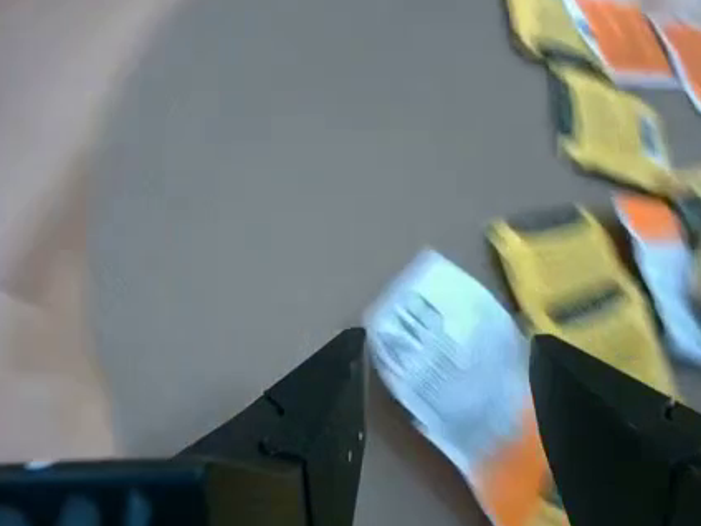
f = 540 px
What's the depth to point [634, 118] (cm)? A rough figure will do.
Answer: It's about 27 cm away.
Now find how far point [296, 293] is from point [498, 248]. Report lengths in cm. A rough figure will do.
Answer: Approximately 8 cm.
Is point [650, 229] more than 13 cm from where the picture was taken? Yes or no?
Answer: Yes.
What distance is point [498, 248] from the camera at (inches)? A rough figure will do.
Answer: Its depth is about 8 in.
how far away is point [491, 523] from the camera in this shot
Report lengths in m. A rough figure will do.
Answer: Looks like 0.16 m.
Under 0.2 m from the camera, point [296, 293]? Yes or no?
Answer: Yes.
